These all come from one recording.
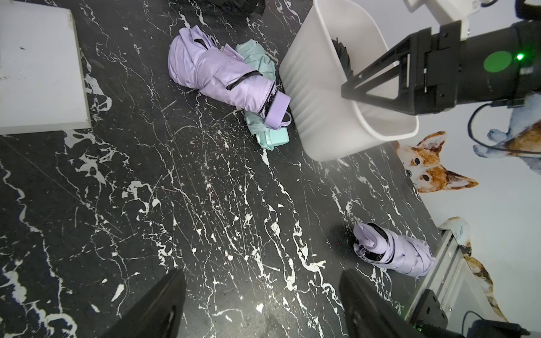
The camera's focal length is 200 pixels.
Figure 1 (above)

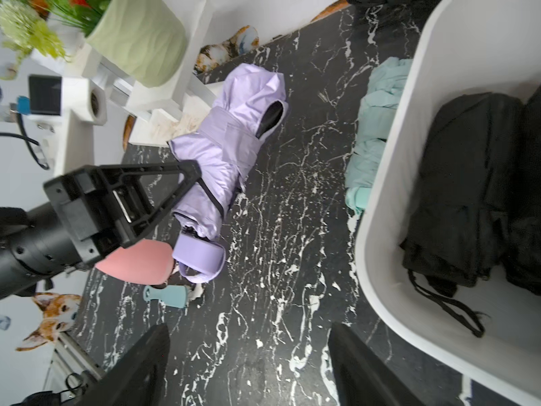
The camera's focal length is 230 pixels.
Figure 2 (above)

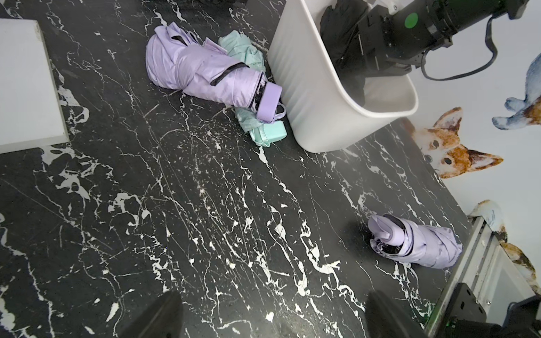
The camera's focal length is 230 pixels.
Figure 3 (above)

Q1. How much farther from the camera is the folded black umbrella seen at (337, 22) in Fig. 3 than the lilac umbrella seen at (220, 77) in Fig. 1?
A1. 8 cm

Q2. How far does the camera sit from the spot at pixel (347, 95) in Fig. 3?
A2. 28 cm

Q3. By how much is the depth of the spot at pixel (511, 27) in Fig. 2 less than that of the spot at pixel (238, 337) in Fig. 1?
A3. 5 cm

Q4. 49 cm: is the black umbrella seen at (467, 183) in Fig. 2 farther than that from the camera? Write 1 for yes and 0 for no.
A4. 0

